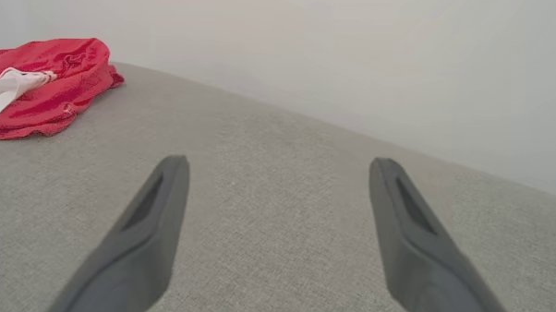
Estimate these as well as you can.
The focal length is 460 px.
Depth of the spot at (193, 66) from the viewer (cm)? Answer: 77.5
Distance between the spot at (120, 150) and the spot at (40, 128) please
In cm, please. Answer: 8.7
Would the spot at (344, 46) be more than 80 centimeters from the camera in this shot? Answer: no
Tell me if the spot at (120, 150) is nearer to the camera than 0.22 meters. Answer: no
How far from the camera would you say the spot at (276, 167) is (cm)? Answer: 41.8
